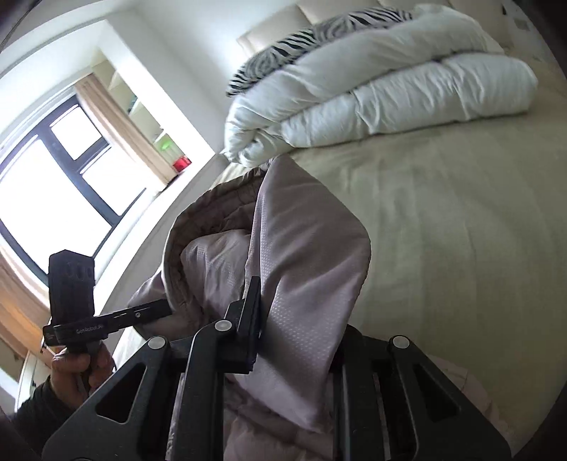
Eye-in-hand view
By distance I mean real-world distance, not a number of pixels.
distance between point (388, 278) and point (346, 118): 37.2 cm
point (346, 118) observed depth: 44.1 cm
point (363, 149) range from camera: 45.1 cm
